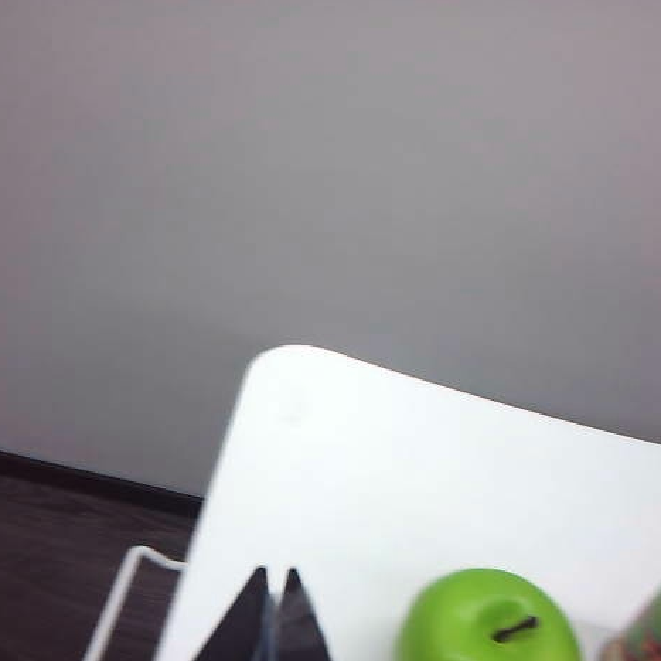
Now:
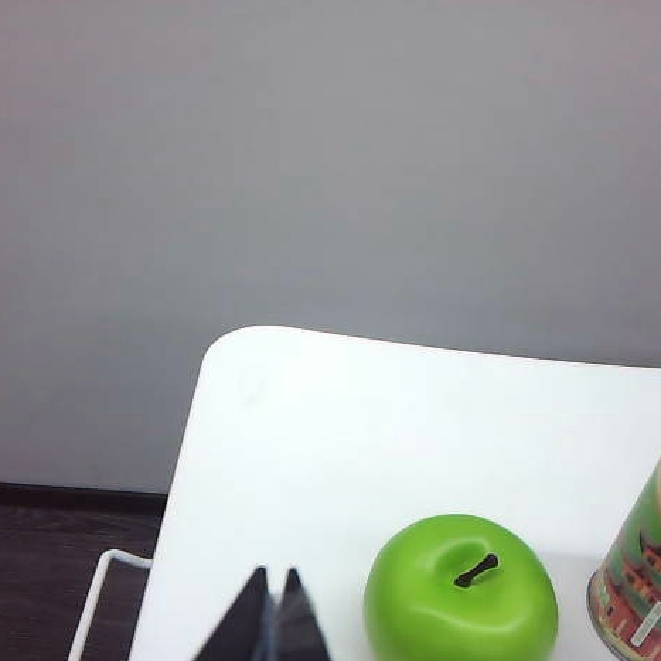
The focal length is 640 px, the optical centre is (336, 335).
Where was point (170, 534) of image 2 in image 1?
[206, 541]
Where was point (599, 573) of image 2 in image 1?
[614, 644]
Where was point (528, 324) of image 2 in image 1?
[544, 379]
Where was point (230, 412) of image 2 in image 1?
[269, 428]
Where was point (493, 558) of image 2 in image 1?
[532, 620]
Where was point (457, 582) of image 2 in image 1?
[494, 637]
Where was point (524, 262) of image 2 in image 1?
[550, 319]
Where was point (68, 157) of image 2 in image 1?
[128, 147]
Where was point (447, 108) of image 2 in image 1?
[504, 160]
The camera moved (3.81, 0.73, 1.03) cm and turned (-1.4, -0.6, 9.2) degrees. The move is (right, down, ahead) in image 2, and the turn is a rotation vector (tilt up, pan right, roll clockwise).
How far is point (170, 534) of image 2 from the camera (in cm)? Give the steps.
Same point in image 1: (206, 541)
Lens distortion: small
Without the rotation = (206, 541) rotated by (1.4, 0.6, -9.2) degrees = (247, 541)
Shift in x = 247 - 170 = 77 px
Pixels from centre = 247 - 336 = -89 px
Depth = (focal length * move right - pixels from centre * move ahead) / shift = (640 * 3.81 - (-89) * 1.03) / 77 = (2438.4 - (-91.67)) / 77 = 2530.07 / 77 = 32.9 cm
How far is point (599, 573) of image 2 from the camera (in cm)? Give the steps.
Same point in image 1: (614, 644)
Lens distortion: small
Without the rotation = (614, 644) rotated by (1.4, 0.6, -9.2) degrees = (663, 578)
Shift in x = 663 - 599 = 64 px
Pixels from centre = 663 - 336 = 327 px
Depth = (focal length * move right - pixels from centre * move ahead) / shift = (640 * 3.81 - 327 * 1.03) / 64 = (2438.4 - 336.81) / 64 = 2101.59 / 64 = 32.8 cm
